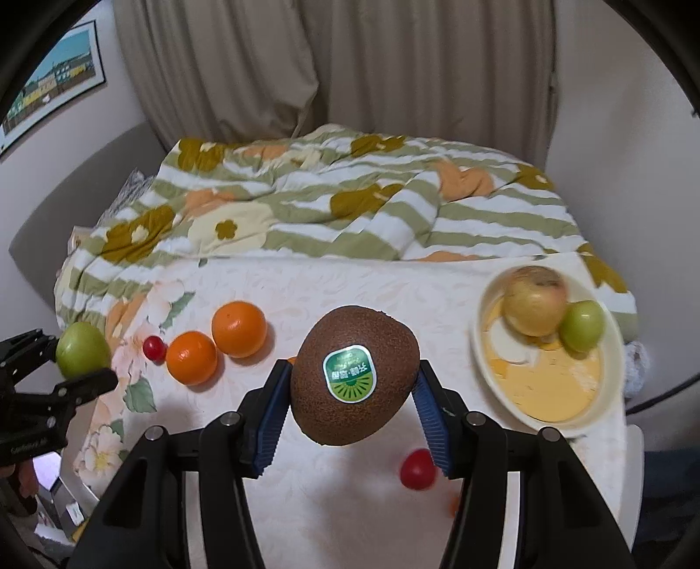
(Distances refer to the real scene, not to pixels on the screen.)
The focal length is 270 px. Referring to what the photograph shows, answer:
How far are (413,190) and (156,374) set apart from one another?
68.0 cm

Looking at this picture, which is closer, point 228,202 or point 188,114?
point 228,202

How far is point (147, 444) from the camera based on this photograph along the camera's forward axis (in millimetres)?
55

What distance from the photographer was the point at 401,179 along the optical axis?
76.3cm

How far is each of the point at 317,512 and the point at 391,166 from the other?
3.082 feet

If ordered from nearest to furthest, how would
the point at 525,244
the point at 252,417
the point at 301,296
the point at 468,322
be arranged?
the point at 252,417
the point at 468,322
the point at 301,296
the point at 525,244

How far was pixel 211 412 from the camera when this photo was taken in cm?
22.6

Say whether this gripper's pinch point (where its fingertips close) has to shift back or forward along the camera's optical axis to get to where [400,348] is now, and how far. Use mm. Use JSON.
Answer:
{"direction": "back", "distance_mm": 26}

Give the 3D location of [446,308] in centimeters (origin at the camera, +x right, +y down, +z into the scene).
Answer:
(10.4, 1.0, 27.7)

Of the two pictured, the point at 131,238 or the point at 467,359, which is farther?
the point at 131,238

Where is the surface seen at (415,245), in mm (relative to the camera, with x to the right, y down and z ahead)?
(149, -122, 592)

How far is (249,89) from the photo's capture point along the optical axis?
91.3 cm

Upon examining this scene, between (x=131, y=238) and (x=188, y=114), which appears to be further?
(x=188, y=114)

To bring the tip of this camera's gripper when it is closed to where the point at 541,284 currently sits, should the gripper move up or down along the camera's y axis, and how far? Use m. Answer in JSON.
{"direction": "up", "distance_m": 0.050}

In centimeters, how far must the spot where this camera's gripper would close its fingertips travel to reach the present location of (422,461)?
10.8

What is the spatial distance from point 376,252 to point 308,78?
955 mm

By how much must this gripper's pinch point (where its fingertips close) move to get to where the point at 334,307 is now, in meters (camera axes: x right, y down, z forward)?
(-0.019, -0.027, 0.162)

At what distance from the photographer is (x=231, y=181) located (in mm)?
833

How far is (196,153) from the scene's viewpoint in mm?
844

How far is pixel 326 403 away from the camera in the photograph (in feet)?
0.30

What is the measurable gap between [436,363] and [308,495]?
16.6 cm

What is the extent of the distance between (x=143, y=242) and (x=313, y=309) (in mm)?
862

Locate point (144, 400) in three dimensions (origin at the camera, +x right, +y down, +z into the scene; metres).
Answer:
(-0.245, 0.121, 0.233)

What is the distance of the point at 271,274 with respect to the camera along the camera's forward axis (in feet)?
1.09

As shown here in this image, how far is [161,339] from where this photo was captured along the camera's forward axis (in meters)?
0.27

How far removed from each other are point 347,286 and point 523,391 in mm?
220

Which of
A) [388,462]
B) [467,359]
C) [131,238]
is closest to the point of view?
[388,462]
